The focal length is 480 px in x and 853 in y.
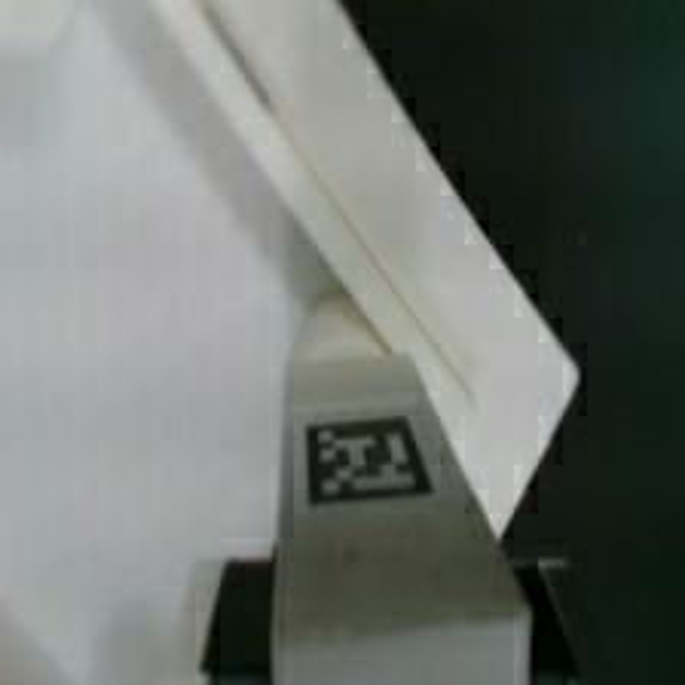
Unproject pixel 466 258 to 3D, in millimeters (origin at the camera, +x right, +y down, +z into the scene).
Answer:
(30, -11, 124)

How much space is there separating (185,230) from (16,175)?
0.162 feet

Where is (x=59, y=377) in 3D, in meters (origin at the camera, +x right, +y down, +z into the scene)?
(-0.090, 0.007, 0.152)

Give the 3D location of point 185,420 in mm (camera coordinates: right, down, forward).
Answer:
(-52, 15, 155)

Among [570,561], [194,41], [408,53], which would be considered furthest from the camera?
[570,561]

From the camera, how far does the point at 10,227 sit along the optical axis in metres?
0.145

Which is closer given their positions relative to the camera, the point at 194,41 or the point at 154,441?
the point at 194,41

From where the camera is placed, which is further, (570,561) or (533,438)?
(570,561)

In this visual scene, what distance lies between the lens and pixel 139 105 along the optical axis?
140 millimetres

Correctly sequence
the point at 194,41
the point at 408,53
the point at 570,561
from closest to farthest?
the point at 194,41
the point at 408,53
the point at 570,561

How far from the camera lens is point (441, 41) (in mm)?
143

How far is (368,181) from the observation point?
0.394 ft

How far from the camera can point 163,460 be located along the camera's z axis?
157 mm

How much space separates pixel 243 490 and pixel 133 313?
4.7cm

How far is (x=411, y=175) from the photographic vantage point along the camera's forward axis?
0.120m

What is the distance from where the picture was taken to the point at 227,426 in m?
0.156

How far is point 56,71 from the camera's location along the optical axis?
0.453 feet

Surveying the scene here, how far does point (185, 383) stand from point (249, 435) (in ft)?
0.073

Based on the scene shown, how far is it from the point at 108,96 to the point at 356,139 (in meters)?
0.075

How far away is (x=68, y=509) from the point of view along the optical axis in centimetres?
15.9

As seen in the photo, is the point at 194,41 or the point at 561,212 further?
the point at 561,212

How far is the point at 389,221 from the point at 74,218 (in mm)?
95

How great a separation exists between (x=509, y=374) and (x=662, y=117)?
0.233 ft
